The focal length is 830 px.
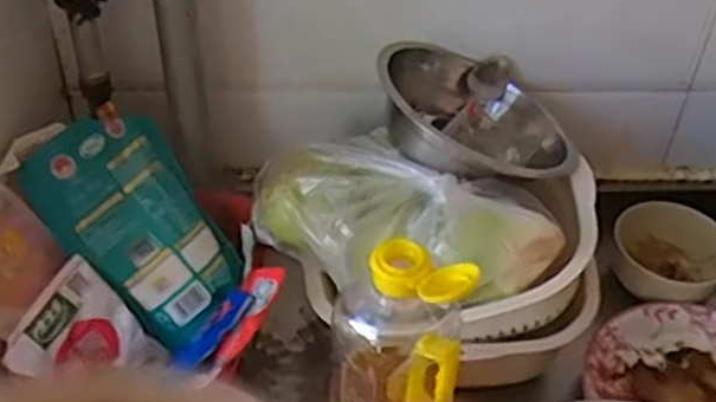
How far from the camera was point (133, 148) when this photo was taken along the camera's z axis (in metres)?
0.670

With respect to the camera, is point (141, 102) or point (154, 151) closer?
point (154, 151)

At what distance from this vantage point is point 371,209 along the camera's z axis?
0.658 meters

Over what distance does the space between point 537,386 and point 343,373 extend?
0.250 m

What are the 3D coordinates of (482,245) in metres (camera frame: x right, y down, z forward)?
(0.091, 0.033, 0.611)

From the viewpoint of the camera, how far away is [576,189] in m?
0.671

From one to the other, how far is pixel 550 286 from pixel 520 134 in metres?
0.163

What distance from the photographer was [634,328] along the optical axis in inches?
29.59

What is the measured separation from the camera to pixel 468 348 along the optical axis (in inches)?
25.63

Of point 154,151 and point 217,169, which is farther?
point 217,169

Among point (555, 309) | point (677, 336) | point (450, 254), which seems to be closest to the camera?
point (450, 254)

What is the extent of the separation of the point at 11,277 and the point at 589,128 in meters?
0.567

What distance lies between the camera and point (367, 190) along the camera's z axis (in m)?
0.653

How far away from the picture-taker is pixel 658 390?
70.4 centimetres

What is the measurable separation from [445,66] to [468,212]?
0.579 ft

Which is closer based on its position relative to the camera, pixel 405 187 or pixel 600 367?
pixel 405 187

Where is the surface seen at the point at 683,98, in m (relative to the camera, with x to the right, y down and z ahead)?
(0.315, -0.099, 0.806)

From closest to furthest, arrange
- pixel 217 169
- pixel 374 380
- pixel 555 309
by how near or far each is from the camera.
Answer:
pixel 374 380, pixel 555 309, pixel 217 169

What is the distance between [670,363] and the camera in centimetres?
73.2

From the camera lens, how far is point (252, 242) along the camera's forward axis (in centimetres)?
69.0

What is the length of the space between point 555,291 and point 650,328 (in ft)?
0.567

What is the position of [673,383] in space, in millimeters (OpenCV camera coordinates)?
(268, 155, 709)
